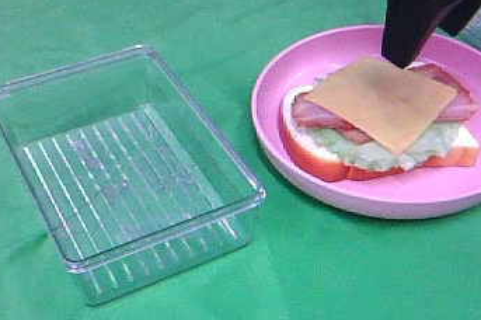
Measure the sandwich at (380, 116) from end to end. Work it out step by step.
Real size ≈ 14.6 cm
Endpoints: (279, 129), (475, 104)
Size in the image = √((475 - 279)² + (129 - 104)²) = 198 px
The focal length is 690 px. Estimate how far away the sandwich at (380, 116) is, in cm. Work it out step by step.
Depth = focal length × real size / size in the image = 690 × 14.6 / 198 = 50.9 cm
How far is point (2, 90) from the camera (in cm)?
51.1
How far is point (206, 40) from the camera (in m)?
0.634
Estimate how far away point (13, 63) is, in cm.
61.0
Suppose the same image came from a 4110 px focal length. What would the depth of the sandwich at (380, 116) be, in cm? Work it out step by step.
Depth = focal length × real size / size in the image = 4110 × 14.6 / 198 = 303.1 cm
